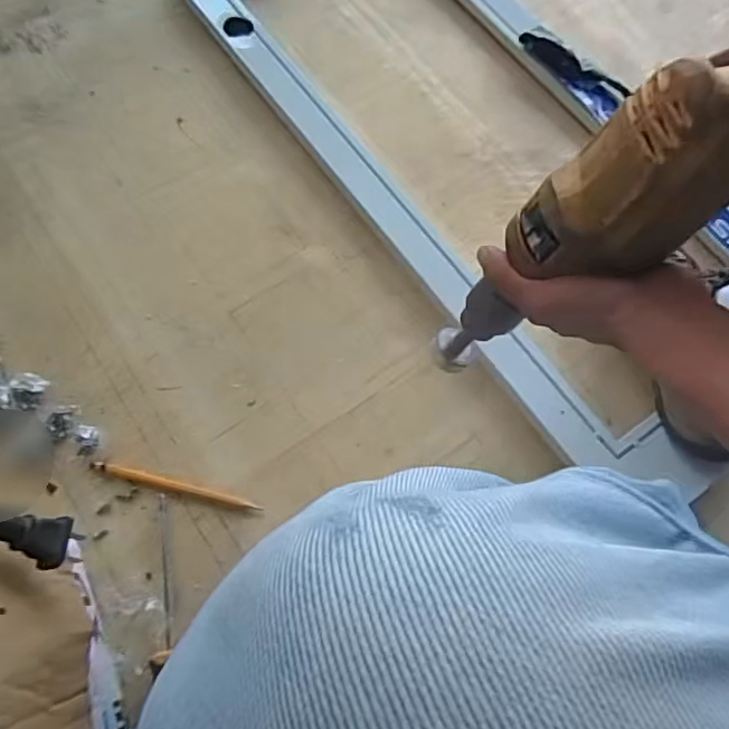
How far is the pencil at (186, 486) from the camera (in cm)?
55.0
